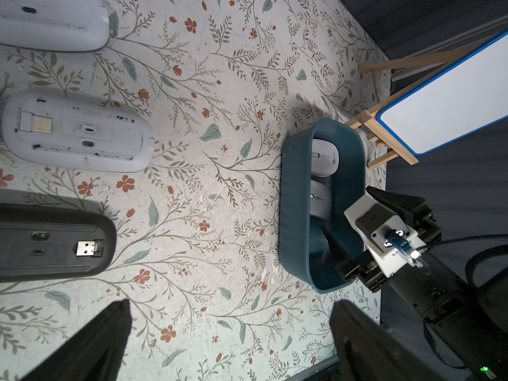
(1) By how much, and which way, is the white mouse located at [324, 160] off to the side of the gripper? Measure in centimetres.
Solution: Right 16.3 cm
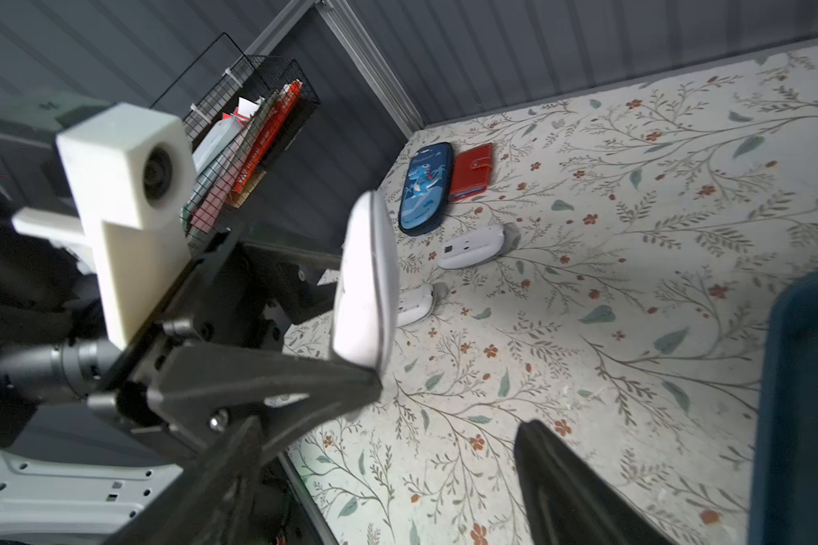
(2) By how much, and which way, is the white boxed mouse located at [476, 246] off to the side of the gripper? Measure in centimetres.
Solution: Right 12.1 cm
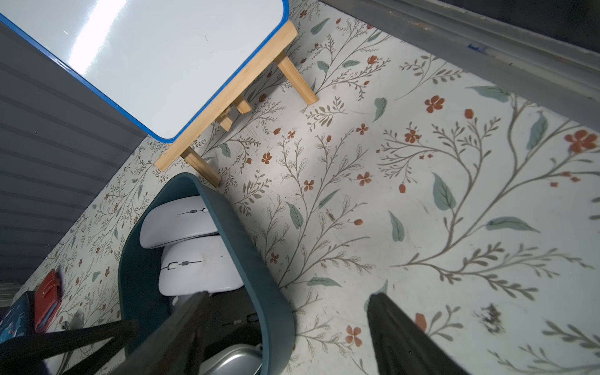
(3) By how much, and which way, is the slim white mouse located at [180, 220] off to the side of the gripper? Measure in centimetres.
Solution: Left 14.0 cm
